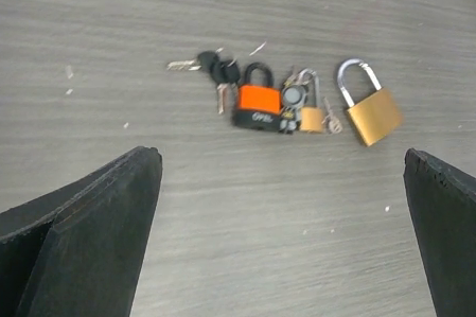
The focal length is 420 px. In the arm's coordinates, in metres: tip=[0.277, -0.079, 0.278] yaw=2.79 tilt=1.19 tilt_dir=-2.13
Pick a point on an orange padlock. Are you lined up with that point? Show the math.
Orange padlock: at (257, 110)
Going straight down, the gripper lands at: (157, 195)
Gap right in the picture ≈ 0.087 m
Gap up in the picture ≈ 0.083 m
Picture right, in the arm's axes = (cos(yaw), sin(yaw)) = (cos(2.79), sin(2.79)) = (-0.939, 0.344)
Picture up, in the arm's axes = (-sin(yaw), cos(yaw)) = (-0.344, -0.939)
Move = gap right × picture right + gap up × picture up = 0.087 × (-0.939, 0.344) + 0.083 × (-0.344, -0.939) = (-0.110, -0.048) m
Goal = tip + move = (0.277, -0.079) + (-0.110, -0.048) = (0.167, -0.127) m
Length of the move = √((-0.110)² + (-0.048)²) = 0.120 m
Lined up (within 0.02 m)? 0.120 ≥ 0.02, so no
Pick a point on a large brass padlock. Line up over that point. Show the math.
Large brass padlock: at (374, 116)
Going straight down, the gripper lands at: (157, 195)
Gap right in the picture ≈ 0.238 m
Gap up in the picture ≈ 0.095 m
Picture right, in the arm's axes = (cos(yaw), sin(yaw)) = (cos(2.79), sin(2.79)) = (-0.939, 0.344)
Picture up, in the arm's axes = (-sin(yaw), cos(yaw)) = (-0.344, -0.939)
Move = gap right × picture right + gap up × picture up = 0.238 × (-0.939, 0.344) + 0.095 × (-0.344, -0.939) = (-0.256, -0.007) m
Goal = tip + move = (0.277, -0.079) + (-0.256, -0.007) = (0.021, -0.086) m
Length of the move = √((-0.256)² + (-0.007)²) = 0.256 m
Already lined up (within 0.02 m)? 0.256 ≥ 0.02, so no
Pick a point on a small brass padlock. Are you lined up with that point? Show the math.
Small brass padlock: at (311, 115)
Going straight down, the gripper lands at: (157, 195)
Gap right in the picture ≈ 0.155 m
Gap up in the picture ≈ 0.089 m
Picture right, in the arm's axes = (cos(yaw), sin(yaw)) = (cos(2.79), sin(2.79)) = (-0.939, 0.344)
Picture up, in the arm's axes = (-sin(yaw), cos(yaw)) = (-0.344, -0.939)
Move = gap right × picture right + gap up × picture up = 0.155 × (-0.939, 0.344) + 0.089 × (-0.344, -0.939) = (-0.176, -0.030) m
Goal = tip + move = (0.277, -0.079) + (-0.176, -0.030) = (0.101, -0.109) m
Length of the move = √((-0.176)² + (-0.030)²) = 0.179 m
Lined up (within 0.02 m)? 0.179 ≥ 0.02, so no
